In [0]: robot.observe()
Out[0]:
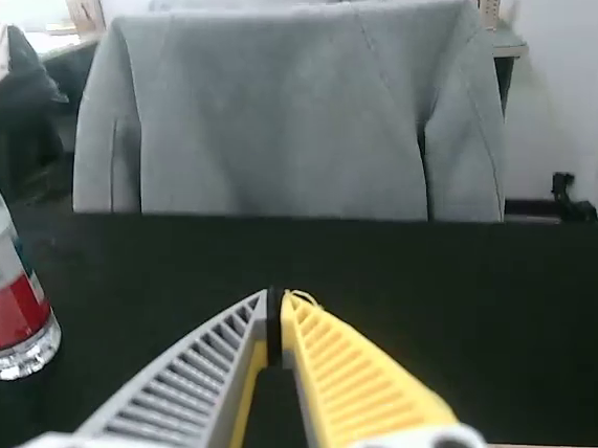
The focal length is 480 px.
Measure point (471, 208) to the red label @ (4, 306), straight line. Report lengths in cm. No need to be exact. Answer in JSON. {"estimate_cm": 58}
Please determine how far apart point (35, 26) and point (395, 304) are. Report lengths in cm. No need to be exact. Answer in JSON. {"estimate_cm": 179}
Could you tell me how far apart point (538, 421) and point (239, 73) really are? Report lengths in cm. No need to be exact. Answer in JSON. {"estimate_cm": 50}
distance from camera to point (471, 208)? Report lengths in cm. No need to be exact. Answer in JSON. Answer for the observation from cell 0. {"estimate_cm": 69}
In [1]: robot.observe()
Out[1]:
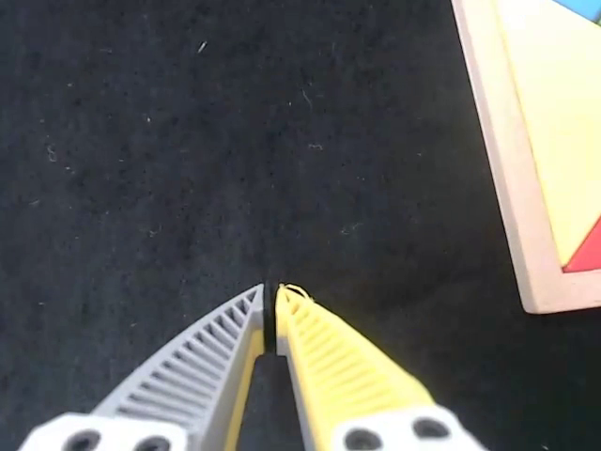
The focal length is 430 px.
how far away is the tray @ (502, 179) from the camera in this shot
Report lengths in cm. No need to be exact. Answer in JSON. {"estimate_cm": 13}
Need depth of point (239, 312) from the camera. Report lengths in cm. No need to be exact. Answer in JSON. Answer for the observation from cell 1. {"estimate_cm": 11}
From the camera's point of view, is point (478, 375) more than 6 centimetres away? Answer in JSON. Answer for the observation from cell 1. {"estimate": true}
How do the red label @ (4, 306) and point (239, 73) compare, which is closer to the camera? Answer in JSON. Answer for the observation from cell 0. {"estimate": "red label @ (4, 306)"}
